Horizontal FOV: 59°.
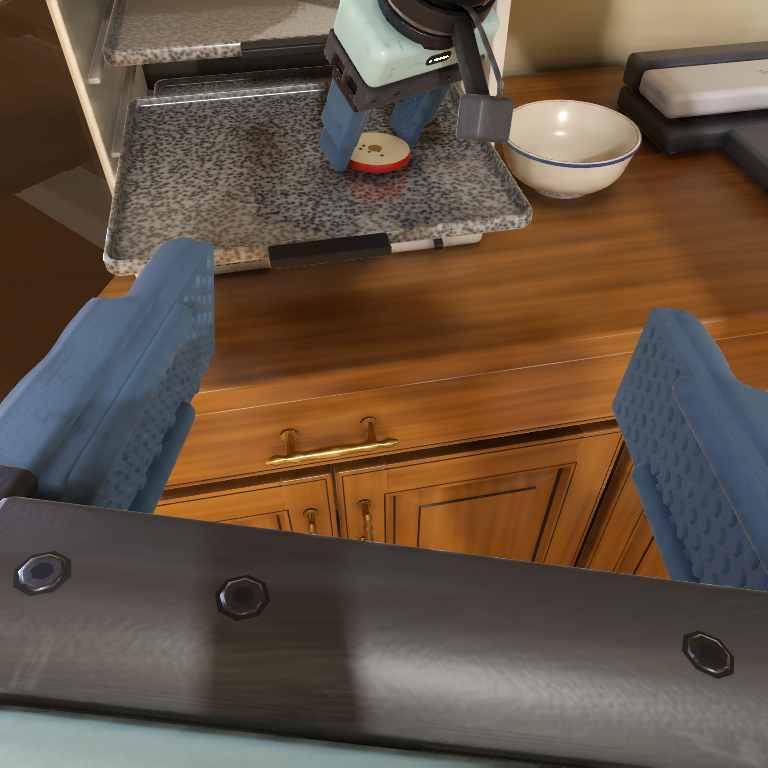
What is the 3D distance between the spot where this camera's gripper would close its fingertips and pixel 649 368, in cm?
4.9

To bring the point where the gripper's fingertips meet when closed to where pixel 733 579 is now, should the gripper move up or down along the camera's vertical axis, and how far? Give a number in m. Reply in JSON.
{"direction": "down", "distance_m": 0.042}

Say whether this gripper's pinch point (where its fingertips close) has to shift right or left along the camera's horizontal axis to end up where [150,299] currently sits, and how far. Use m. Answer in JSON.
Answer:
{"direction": "left", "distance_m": 0.050}

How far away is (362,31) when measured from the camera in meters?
0.39

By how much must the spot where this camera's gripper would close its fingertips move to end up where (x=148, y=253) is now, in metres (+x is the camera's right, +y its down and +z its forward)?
(-0.167, -0.075, 0.298)

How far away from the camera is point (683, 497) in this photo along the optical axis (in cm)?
12.2

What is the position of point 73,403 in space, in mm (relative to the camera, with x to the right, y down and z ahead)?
(-43, 3, 93)

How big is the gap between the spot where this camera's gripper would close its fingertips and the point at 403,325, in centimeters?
44.6

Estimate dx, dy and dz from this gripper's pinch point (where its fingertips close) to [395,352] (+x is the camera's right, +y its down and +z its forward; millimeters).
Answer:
(0, -14, 421)

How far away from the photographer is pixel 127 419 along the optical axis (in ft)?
0.31

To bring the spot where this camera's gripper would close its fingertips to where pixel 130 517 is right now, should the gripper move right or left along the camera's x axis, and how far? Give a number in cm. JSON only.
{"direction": "left", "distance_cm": 3.4}

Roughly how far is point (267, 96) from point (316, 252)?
10.22 inches

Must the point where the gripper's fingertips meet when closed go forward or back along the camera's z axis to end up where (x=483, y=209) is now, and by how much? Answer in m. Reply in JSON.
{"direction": "forward", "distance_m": 0.331}

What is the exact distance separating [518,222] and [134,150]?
318 millimetres

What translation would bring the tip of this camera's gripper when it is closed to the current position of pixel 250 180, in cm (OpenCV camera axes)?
(-11.1, -14.3, 36.2)

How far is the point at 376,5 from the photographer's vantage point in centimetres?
39.3

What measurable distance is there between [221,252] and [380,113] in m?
0.24

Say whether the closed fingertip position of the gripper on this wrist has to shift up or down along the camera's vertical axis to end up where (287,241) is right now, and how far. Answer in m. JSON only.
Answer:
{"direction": "up", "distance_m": 0.081}

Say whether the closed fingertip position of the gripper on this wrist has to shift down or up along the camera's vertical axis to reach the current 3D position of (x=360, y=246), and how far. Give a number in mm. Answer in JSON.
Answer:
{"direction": "up", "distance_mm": 77}

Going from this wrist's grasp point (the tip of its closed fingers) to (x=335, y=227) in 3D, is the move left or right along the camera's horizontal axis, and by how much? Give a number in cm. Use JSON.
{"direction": "left", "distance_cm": 4.3}
